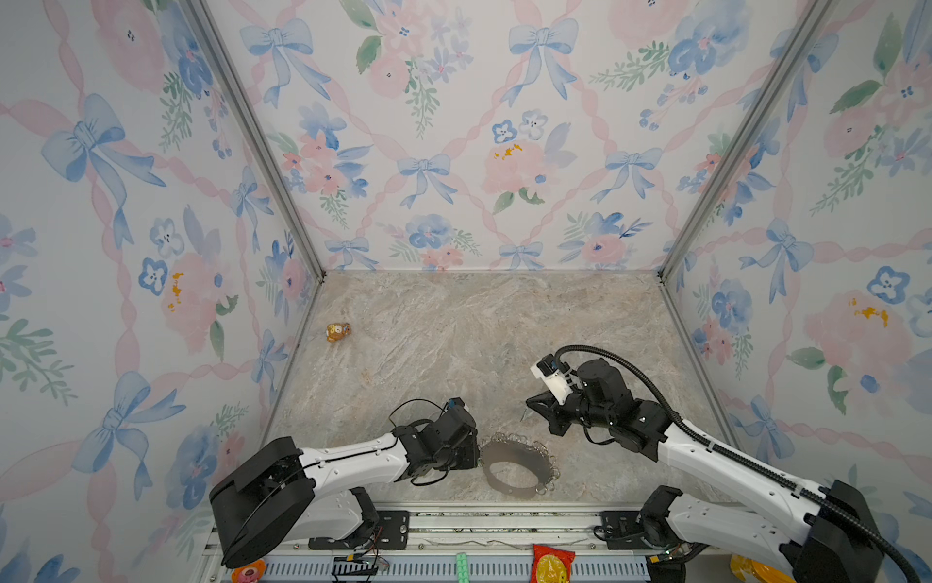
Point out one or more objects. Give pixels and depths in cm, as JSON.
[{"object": "small brown bear toy", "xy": [334, 332], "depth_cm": 103.7}]
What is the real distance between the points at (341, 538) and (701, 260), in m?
1.168
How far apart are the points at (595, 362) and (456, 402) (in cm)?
32.4
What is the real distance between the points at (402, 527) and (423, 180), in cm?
85.1
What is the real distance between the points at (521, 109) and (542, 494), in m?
0.897
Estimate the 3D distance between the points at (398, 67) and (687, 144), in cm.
73.7
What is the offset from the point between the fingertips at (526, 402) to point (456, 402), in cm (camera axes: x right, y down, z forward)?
-15.3, 0.6, 2.7
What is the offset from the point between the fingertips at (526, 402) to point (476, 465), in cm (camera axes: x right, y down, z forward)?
-11.0, 11.7, -4.0
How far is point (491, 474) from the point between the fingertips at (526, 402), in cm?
19.7
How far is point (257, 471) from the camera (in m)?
0.452
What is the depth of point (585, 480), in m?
0.827
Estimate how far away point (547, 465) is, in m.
0.840
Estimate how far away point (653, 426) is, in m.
0.565
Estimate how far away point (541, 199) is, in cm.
106.4
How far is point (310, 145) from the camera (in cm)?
92.9
